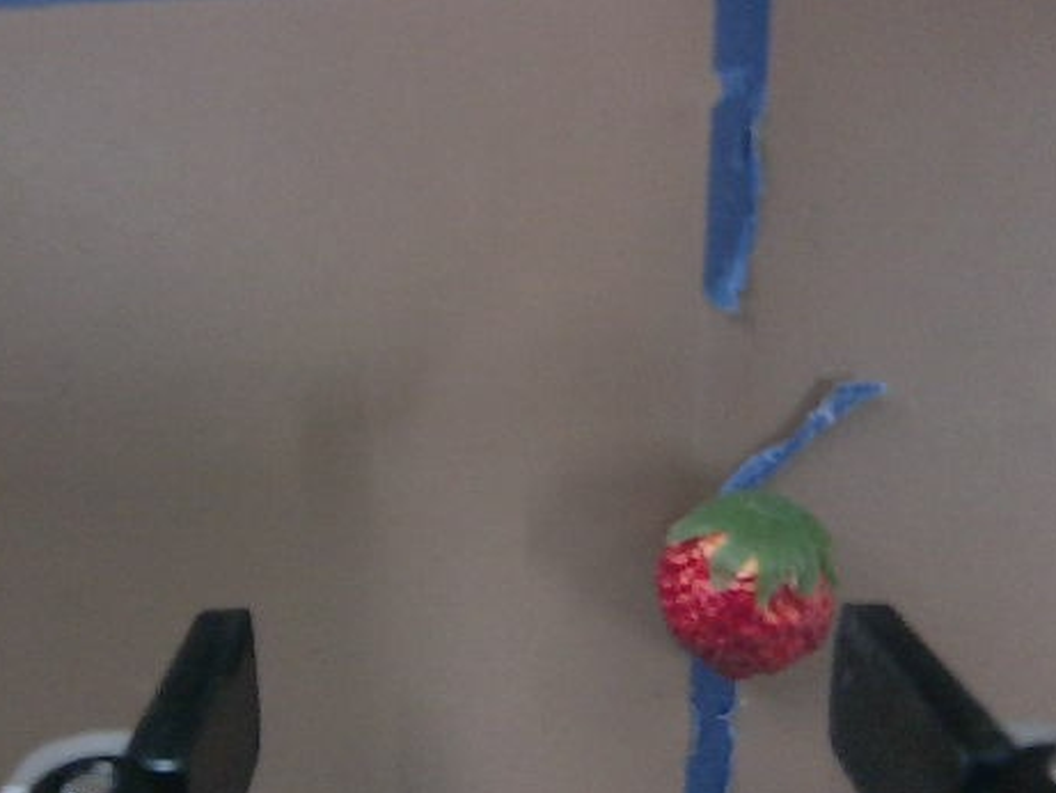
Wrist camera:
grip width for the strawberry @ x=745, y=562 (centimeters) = 3
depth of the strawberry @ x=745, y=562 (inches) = 7
